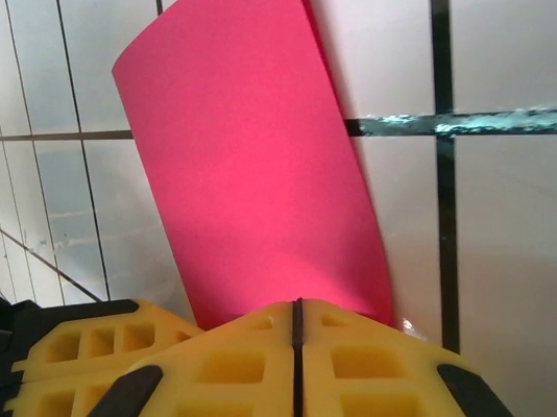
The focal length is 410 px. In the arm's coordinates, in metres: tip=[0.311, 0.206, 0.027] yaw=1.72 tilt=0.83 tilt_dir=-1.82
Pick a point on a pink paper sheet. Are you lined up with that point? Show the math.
Pink paper sheet: pixel (259, 187)
Where the gripper would land, going straight down: (343, 298)
Error right in the picture ≈ -0.030 m
Error up in the picture ≈ 0.025 m
Picture right, in the arm's axes = (cos(yaw), sin(yaw)) = (cos(1.72), sin(1.72)) = (-0.149, 0.989)
Picture up, in the arm's axes = (-sin(yaw), cos(yaw)) = (-0.989, -0.149)
Move = error right × picture right + error up × picture up = -0.030 × (-0.149, 0.989) + 0.025 × (-0.989, -0.149) = (-0.020, -0.033) m
Goal = tip + move = (0.311, 0.206) + (-0.020, -0.033) = (0.291, 0.173) m
Distance to move = √((-0.020)² + (-0.033)²) = 0.039 m
Lined up (within 0.02 m)? 0.039 ≥ 0.02, so no
